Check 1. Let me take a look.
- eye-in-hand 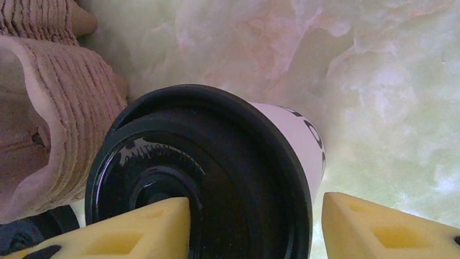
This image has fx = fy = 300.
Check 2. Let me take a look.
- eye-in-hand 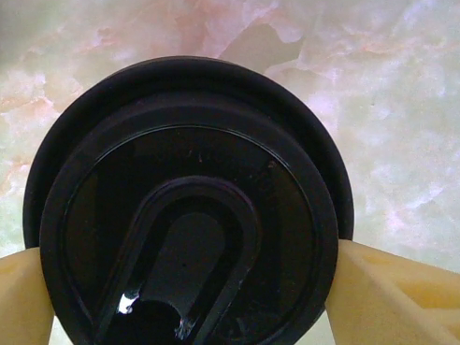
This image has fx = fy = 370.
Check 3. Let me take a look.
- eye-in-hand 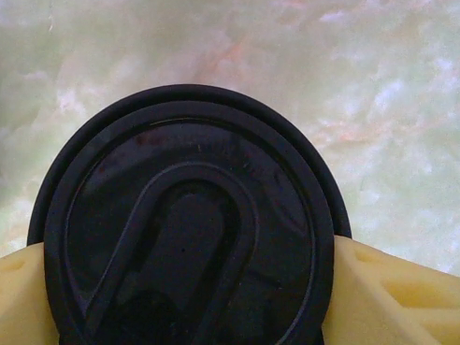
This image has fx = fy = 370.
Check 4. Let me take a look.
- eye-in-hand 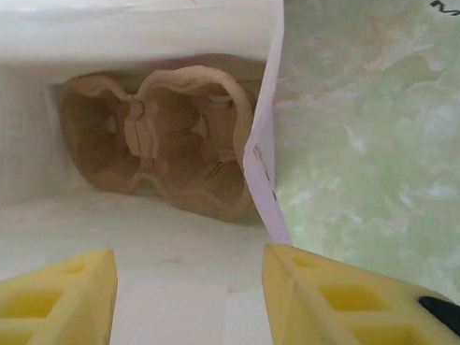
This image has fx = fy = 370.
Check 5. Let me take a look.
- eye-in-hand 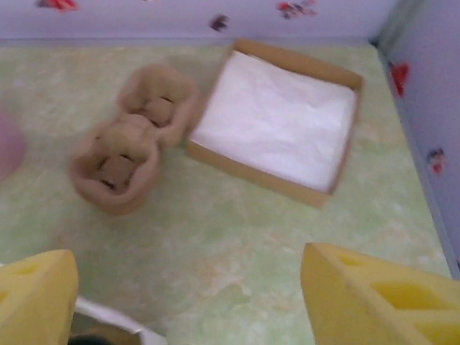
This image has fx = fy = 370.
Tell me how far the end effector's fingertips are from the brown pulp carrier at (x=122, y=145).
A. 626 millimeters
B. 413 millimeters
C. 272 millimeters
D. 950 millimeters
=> B
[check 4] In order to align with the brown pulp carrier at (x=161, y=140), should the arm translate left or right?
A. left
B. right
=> A
